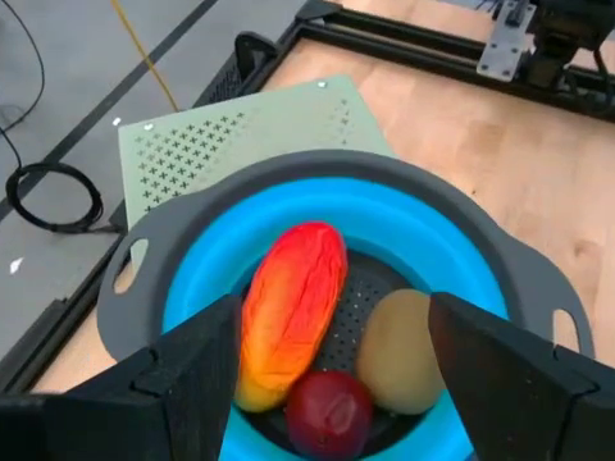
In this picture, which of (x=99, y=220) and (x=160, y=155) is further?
(x=99, y=220)

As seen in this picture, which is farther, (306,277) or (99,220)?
(99,220)

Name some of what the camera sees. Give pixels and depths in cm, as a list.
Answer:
- dark red ball [328, 409]: 21.1 cm

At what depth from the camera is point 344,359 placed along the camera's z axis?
0.882ft

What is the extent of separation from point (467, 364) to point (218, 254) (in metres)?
0.192

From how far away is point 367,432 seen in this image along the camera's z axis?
214 mm

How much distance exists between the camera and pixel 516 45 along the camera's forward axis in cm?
62.7

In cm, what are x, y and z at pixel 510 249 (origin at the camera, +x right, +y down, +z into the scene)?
(10.7, 1.0, 22.2)

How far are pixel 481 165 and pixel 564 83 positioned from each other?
0.187m

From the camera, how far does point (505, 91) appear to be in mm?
610

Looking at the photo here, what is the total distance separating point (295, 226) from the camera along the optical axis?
263mm

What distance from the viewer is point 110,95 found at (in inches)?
73.88

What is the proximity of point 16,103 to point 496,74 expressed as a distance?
2.080 metres

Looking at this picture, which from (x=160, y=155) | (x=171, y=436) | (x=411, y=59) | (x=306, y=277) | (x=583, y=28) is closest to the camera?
(x=171, y=436)

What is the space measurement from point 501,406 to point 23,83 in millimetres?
2430

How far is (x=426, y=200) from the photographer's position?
0.252m

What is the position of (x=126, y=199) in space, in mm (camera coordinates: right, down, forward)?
(-153, -26, 344)

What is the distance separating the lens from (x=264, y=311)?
231mm
